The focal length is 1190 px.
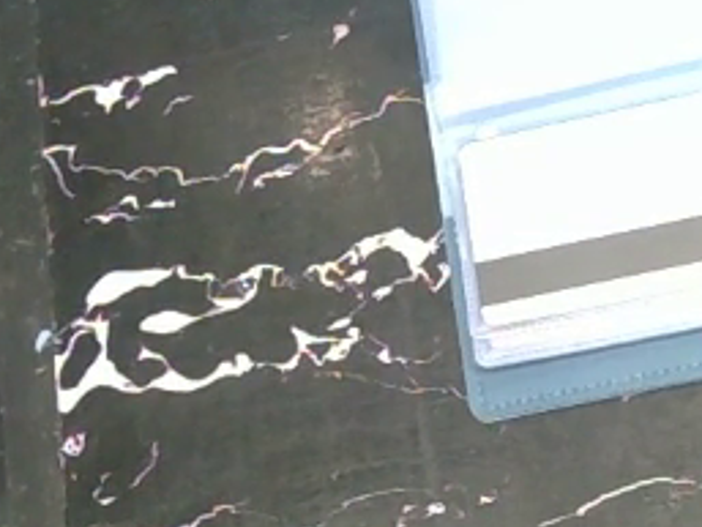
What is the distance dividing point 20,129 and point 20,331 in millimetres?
66

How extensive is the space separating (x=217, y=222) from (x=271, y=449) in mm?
71

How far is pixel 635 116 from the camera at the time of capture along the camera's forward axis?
1.027ft

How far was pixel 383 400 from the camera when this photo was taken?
316 millimetres

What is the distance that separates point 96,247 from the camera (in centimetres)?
36.0

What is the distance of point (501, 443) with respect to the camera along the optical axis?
0.302 m

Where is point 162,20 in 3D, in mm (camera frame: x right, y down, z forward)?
(-56, -74, 383)

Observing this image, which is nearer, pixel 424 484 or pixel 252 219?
pixel 424 484

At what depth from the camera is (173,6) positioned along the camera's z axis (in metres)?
0.384

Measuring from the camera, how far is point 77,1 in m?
0.396

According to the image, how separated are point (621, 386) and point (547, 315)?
0.026m

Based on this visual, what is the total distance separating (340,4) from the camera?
36.6 centimetres

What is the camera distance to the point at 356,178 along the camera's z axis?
0.343 meters

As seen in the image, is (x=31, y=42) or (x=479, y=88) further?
(x=31, y=42)

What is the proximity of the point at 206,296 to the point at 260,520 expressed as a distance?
2.66 inches

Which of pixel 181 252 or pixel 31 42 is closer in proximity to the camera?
pixel 181 252

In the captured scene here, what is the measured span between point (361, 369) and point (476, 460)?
0.135 ft

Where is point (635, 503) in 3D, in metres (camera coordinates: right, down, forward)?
(0.071, 0.060, 0.286)

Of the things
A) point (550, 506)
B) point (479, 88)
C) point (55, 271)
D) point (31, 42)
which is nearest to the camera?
point (550, 506)

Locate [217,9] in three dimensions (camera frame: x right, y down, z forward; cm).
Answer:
(-3.9, -7.6, 37.8)

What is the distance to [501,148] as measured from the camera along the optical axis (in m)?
0.321

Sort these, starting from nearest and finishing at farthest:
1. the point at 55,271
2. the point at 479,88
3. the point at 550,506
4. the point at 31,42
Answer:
1. the point at 550,506
2. the point at 479,88
3. the point at 55,271
4. the point at 31,42

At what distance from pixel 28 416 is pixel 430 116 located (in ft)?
0.470
